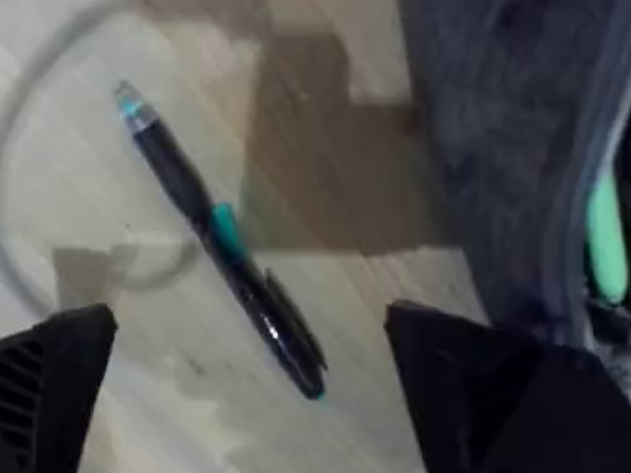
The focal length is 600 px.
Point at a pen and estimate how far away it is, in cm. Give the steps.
Pixel: (273, 312)
Edges: (122, 85), (323, 389)
Size in pixels = sqrt((323 - 122)^2 + (389 - 85)^2) = 364 px
Physical size ≈ 14.2 cm
Depth = focal length * physical size / size in pixels = 600 * 14.2 / 364 = 23.4 cm
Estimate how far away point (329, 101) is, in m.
0.209
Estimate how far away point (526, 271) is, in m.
0.162
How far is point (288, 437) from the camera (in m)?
0.273
